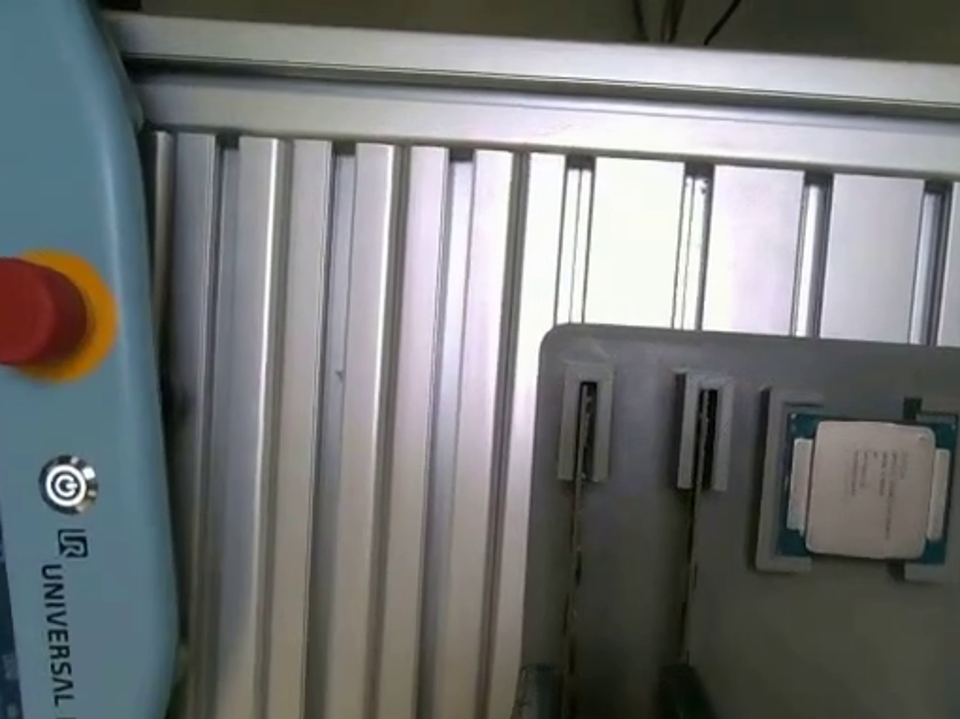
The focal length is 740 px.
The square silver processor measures 0.038 metres across.
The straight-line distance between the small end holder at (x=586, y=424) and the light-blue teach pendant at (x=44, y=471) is 0.164 metres.
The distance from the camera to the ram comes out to 0.246 metres.
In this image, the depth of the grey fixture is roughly 0.247 metres.
